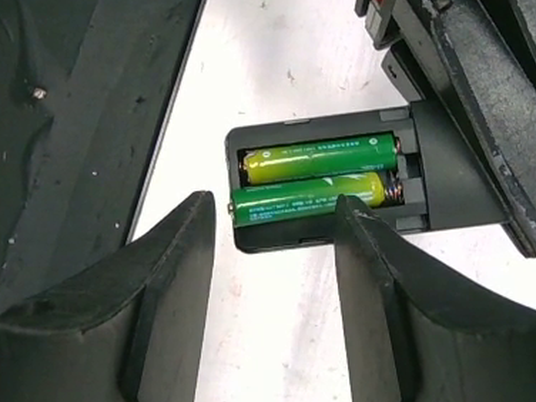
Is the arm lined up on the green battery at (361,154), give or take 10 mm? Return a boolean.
False
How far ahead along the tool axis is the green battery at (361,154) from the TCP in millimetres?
18 mm in the pointing direction.
